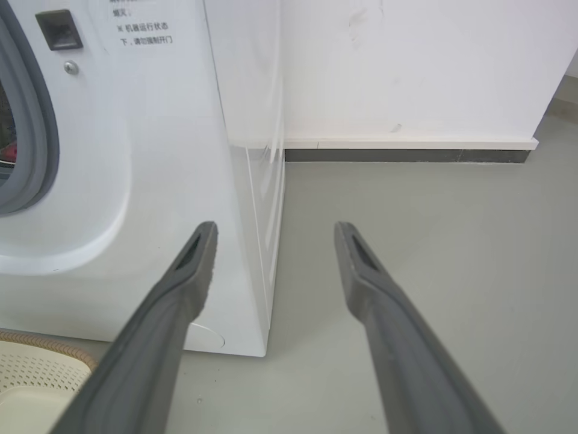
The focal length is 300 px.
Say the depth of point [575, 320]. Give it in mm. Approximately 519 mm.
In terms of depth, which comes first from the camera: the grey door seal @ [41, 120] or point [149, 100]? Point [149, 100].
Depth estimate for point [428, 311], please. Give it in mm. Approximately 545 mm.
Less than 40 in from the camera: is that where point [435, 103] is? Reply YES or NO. YES.
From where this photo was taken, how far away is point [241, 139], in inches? Approximately 9.5 in.
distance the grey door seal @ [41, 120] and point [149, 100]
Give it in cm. Approximately 10.8 cm.
